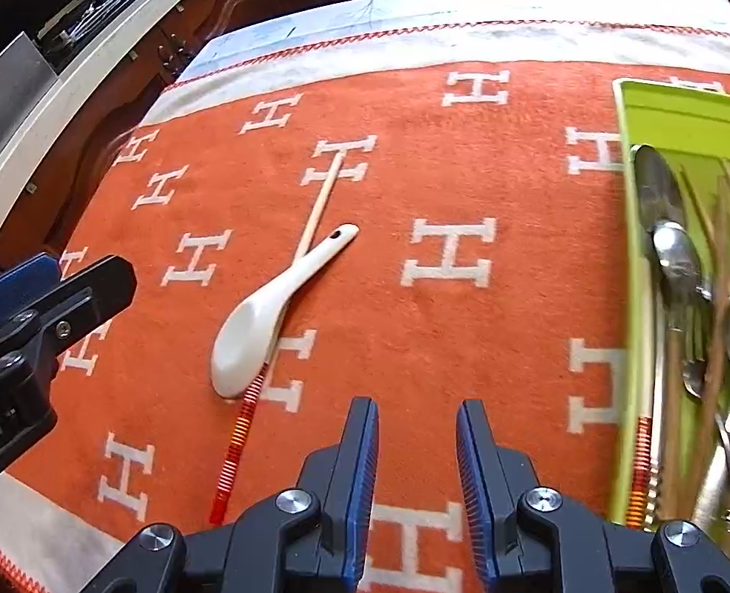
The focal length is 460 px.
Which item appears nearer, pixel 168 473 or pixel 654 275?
pixel 654 275

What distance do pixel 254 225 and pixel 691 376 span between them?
0.882 ft

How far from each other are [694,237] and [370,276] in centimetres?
17.7

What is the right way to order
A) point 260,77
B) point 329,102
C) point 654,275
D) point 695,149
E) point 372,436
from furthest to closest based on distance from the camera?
1. point 260,77
2. point 329,102
3. point 695,149
4. point 654,275
5. point 372,436

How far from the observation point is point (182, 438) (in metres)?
0.233

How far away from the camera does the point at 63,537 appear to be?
22.4 centimetres

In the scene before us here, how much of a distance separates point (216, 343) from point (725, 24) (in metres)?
0.527

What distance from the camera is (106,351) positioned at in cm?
28.8

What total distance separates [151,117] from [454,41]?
33.8 centimetres

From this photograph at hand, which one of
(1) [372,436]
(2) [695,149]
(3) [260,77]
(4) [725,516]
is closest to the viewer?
(1) [372,436]

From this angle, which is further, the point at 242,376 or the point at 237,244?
the point at 237,244

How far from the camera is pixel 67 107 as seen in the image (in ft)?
1.346

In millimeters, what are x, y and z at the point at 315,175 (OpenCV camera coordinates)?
(-35, -82, 303)

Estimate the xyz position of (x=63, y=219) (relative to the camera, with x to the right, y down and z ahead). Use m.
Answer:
(-0.361, -0.091, 0.451)

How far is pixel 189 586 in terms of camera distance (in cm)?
6.5

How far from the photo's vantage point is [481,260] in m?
0.231

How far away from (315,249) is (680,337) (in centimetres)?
19.6

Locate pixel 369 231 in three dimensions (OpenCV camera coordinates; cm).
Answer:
(0.3, -3.7, 26.3)

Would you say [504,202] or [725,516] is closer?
[725,516]

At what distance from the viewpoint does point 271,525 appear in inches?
2.85

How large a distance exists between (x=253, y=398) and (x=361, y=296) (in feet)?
0.258

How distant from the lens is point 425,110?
305 millimetres

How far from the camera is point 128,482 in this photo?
0.229 meters
